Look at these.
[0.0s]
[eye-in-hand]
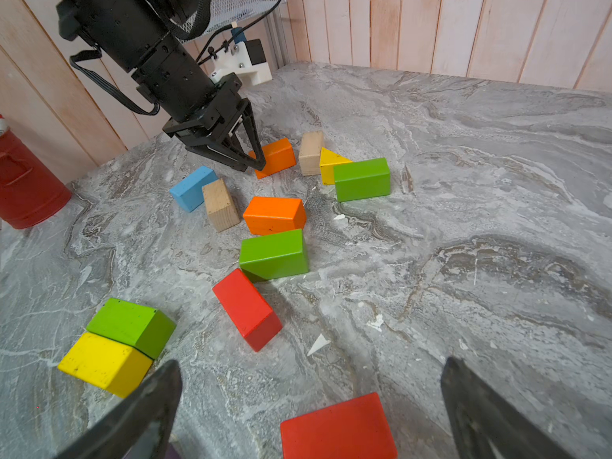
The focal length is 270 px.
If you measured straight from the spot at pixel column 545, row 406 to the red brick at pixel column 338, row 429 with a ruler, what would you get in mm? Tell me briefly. Somewhere around 125mm.
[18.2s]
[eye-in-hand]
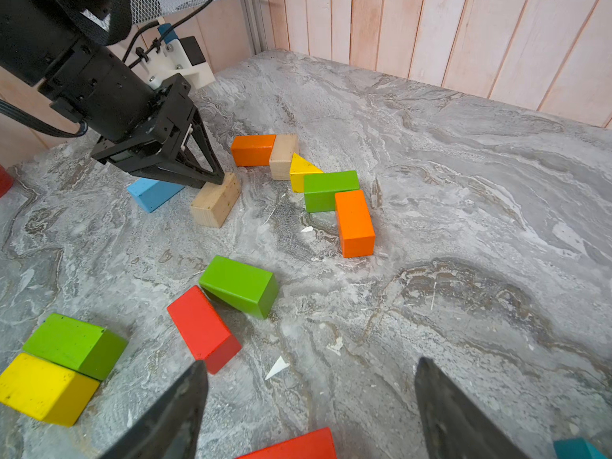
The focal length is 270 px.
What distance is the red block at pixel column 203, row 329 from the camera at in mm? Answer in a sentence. I'd say 207mm.
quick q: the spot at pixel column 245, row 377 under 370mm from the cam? yes
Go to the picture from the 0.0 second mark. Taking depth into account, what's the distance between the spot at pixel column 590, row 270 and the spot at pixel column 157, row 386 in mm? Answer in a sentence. They're about 290mm apart.
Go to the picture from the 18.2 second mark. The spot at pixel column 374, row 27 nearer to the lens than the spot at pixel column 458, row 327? no
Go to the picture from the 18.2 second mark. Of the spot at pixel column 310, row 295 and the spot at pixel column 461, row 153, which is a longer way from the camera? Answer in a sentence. It would be the spot at pixel column 461, row 153.
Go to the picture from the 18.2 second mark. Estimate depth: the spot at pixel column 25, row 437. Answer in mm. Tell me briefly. Roughly 202mm from the viewpoint.
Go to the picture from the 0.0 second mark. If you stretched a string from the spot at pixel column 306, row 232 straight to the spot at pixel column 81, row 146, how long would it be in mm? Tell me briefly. Looks like 541mm.
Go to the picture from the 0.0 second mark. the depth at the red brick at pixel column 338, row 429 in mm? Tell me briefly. 149mm, roughly.
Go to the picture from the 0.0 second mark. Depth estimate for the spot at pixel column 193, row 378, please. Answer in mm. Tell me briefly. Looks like 216mm.
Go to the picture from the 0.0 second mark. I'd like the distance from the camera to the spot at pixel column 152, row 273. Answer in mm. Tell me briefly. 301mm or so.
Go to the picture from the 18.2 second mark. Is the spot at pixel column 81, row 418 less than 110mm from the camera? no
